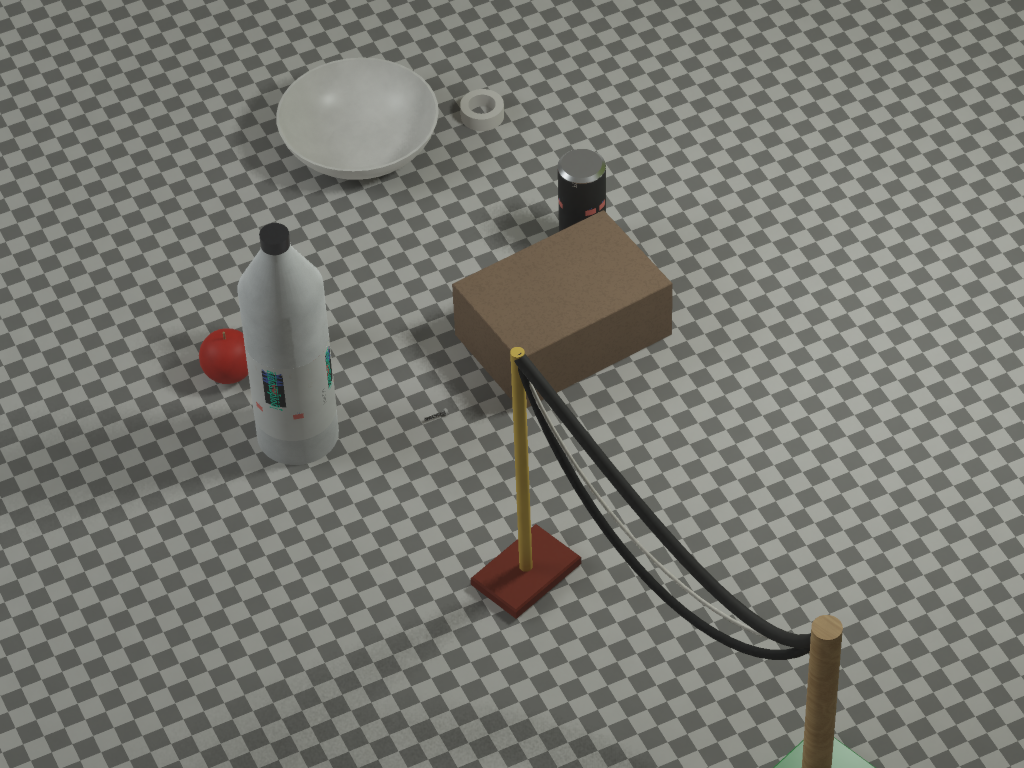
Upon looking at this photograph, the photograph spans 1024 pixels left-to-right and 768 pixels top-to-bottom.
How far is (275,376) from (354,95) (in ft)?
1.847

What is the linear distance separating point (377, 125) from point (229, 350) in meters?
0.421

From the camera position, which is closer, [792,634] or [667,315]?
[792,634]

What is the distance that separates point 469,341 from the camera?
140.48 inches

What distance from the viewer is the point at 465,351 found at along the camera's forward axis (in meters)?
3.583

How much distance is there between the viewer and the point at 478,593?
3.364 m

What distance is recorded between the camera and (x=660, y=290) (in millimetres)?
3524

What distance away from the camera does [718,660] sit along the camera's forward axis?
3300mm

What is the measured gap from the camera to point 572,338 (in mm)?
3490

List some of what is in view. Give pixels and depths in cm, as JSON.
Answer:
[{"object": "bottle", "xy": [288, 352], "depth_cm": 334.8}, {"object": "bowl", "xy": [357, 117], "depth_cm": 382.2}]

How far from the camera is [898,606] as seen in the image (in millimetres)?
3338

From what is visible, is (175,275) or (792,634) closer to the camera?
(792,634)

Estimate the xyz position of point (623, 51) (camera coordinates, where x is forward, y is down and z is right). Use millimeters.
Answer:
(3890, -396, 133)

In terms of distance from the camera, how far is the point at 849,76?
3.851 metres

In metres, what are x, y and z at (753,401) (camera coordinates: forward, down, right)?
(3.524, 0.019, 0.260)

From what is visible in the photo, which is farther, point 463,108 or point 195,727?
point 463,108

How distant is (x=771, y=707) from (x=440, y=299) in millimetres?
655

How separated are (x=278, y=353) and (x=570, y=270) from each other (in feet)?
1.220
